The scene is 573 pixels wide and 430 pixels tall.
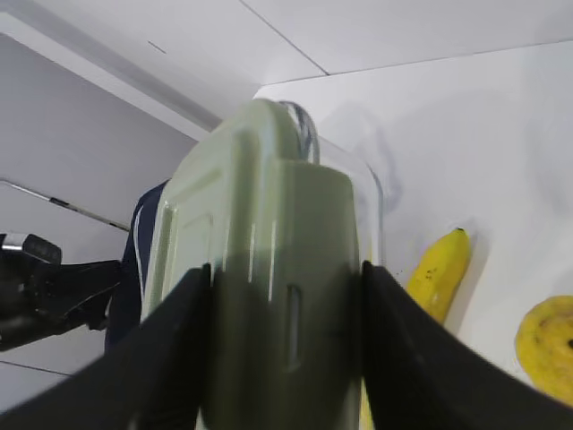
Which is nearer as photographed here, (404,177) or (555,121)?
(555,121)

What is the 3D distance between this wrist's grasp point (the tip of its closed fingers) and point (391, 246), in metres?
0.383

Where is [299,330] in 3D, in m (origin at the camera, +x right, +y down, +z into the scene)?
(0.002, 0.029, 0.097)

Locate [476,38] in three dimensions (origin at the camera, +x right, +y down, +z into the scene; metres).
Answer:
(0.214, -0.181, 0.503)

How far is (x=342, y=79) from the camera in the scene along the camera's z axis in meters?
0.723

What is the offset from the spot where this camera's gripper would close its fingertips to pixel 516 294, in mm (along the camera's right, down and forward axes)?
(190, 54, 246)

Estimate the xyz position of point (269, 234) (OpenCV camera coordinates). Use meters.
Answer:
(-0.004, 0.009, 0.104)

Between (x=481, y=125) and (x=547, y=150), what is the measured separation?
3.22 inches

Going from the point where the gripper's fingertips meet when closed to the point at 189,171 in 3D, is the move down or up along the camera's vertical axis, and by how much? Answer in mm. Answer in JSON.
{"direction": "up", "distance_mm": 36}

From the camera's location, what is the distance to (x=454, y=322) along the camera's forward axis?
395 millimetres

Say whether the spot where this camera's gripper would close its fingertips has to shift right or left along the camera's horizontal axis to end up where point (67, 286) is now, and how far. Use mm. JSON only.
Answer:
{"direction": "left", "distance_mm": 213}

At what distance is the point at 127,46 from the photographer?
1041 millimetres

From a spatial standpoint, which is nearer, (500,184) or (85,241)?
(500,184)

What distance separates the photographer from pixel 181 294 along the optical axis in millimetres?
97

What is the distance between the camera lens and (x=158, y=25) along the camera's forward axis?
0.848 meters

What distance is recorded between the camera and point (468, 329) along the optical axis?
38.3 centimetres

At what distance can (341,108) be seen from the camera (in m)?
0.688

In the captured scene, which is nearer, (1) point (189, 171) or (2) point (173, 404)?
(2) point (173, 404)

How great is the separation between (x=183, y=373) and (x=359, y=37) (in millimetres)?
583

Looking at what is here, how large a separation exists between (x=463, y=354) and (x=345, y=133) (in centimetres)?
59.2

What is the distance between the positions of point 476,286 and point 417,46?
12.59 inches

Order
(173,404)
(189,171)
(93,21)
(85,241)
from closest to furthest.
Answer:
1. (173,404)
2. (189,171)
3. (93,21)
4. (85,241)

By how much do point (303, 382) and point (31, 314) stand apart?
414 mm

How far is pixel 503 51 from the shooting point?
0.499 meters

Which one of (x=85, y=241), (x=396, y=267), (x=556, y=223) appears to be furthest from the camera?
(x=85, y=241)

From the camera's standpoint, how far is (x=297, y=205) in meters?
0.106

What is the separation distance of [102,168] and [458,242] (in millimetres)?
1101
